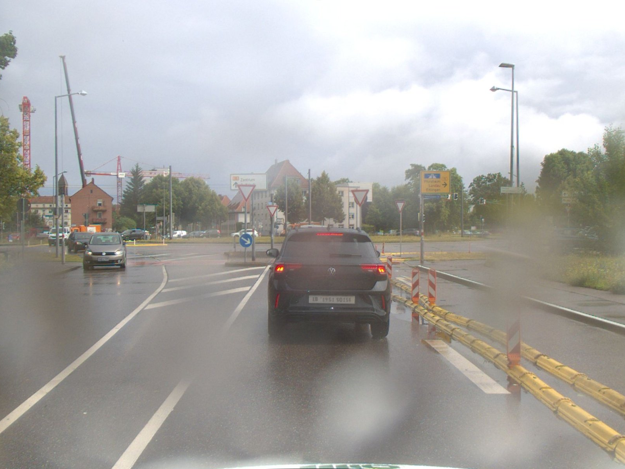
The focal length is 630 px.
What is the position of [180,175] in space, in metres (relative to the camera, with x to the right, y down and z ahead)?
(-6.39, -2.73, 30.55)

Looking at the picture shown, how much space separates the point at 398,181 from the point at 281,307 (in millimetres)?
19272

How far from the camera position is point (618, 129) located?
1202 inches

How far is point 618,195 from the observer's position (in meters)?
30.4

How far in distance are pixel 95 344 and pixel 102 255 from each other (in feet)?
65.6

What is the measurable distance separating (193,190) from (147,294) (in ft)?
51.2

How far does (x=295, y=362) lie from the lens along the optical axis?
25.0 feet

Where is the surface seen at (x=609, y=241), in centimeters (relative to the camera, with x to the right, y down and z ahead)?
(1403, 32, 2971)

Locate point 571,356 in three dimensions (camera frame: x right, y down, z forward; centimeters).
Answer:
(291, 130, 708)

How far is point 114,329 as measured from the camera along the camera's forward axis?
10.0 m

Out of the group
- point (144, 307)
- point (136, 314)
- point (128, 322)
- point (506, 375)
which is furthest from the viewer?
point (144, 307)

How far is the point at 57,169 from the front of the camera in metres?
39.0

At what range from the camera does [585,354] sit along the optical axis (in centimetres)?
755

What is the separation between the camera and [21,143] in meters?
42.3

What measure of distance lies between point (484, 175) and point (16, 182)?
31.6 m

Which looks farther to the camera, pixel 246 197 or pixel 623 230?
pixel 623 230

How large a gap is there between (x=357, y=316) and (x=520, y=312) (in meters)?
2.31

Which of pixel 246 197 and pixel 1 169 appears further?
pixel 1 169

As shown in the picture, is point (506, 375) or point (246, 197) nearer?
point (506, 375)

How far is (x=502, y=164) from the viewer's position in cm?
3070

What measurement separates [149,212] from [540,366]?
230 feet

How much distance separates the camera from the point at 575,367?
266 inches

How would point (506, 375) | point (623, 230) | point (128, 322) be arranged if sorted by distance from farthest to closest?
point (623, 230) > point (128, 322) > point (506, 375)
